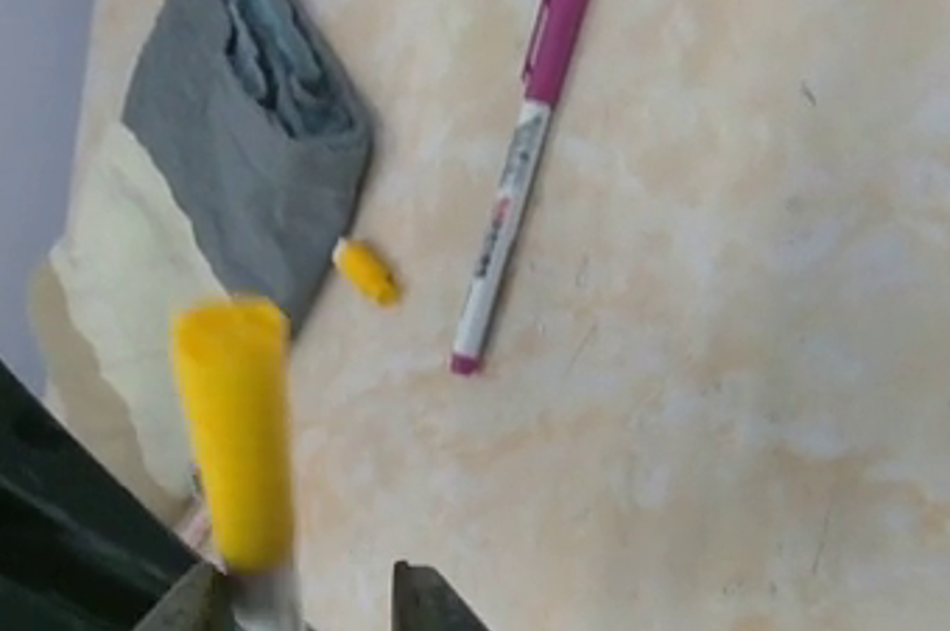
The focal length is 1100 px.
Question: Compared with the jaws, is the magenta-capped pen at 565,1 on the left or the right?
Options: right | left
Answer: right

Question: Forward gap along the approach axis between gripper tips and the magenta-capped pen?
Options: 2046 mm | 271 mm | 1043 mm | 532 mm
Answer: 271 mm

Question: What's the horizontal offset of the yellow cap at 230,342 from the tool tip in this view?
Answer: Left: 8 mm.

